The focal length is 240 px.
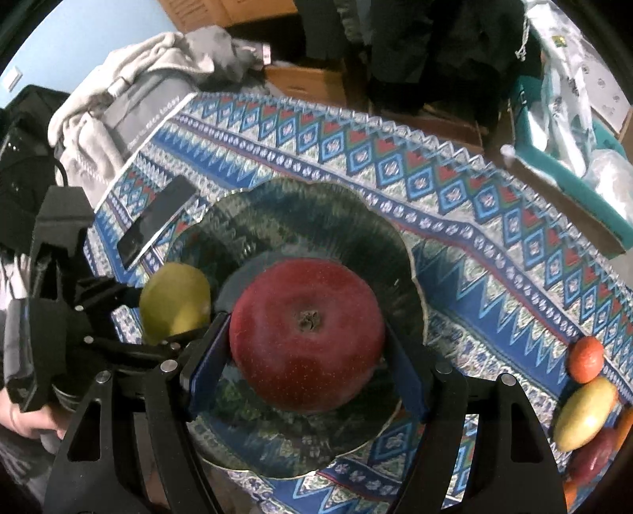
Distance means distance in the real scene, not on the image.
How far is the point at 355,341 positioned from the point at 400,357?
0.021 meters

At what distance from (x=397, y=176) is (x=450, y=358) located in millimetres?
174

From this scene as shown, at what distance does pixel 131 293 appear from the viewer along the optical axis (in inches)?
6.69

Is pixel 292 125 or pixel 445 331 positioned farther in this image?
pixel 292 125

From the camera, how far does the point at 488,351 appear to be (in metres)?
0.141

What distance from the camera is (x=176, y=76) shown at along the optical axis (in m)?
0.364

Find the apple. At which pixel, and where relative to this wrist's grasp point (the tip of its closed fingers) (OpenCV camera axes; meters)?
(307, 336), offset (-0.001, -0.009, -0.051)

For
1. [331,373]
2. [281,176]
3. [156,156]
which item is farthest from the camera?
[156,156]

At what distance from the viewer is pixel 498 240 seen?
158 millimetres

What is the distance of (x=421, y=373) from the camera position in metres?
0.067

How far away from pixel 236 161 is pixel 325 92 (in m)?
0.520

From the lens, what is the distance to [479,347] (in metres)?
0.142

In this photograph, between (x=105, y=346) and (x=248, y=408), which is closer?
(x=105, y=346)

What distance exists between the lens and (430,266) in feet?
0.567

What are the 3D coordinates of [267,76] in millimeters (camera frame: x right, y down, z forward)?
(-138, -640, 691)

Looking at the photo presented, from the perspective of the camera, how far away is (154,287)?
156 mm

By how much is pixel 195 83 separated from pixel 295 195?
46.9 cm

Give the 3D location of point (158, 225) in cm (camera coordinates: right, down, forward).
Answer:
(-20.6, -4.2, 29.5)
